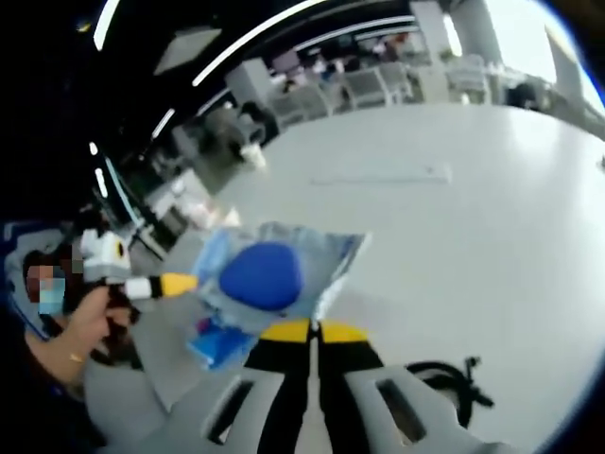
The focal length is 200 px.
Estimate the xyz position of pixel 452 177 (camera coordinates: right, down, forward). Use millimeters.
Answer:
(260, -98, 294)

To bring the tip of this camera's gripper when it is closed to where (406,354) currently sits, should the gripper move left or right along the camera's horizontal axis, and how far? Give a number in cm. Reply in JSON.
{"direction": "right", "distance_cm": 8.6}

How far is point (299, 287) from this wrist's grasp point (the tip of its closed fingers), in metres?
0.036

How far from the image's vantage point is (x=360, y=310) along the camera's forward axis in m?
0.215

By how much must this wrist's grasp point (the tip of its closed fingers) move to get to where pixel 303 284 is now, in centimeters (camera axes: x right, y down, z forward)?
(-1.7, -1.2, 3.0)

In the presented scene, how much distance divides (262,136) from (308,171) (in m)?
2.691

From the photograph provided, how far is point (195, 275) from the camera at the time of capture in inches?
8.49

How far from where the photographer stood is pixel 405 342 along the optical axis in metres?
0.168

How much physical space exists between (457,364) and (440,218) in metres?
0.204

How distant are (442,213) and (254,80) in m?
5.281

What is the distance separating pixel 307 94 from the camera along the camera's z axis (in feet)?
6.481

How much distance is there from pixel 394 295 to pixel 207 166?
5.162 m

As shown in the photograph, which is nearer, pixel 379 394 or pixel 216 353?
pixel 379 394

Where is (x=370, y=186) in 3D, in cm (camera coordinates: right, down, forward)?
(11.3, -8.3, 36.7)

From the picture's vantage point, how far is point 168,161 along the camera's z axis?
13.091 ft

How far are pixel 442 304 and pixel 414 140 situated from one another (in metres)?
0.421

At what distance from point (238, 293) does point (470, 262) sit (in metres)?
0.264

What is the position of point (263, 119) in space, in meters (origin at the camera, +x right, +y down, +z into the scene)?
(-0.729, -1.700, 2.695)

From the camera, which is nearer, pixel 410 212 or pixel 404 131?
pixel 410 212

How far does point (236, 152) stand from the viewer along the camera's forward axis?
4.249 metres

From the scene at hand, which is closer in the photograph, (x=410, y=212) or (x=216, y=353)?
(x=216, y=353)

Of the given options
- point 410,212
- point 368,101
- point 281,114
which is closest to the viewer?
point 410,212

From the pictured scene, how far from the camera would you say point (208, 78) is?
3.546 m

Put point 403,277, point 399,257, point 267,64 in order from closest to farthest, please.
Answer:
point 403,277, point 399,257, point 267,64

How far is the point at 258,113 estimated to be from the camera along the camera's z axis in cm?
271.6

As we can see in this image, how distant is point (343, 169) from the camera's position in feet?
1.473

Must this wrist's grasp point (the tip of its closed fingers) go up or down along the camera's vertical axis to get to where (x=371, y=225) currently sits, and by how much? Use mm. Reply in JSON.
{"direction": "up", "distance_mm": 63}
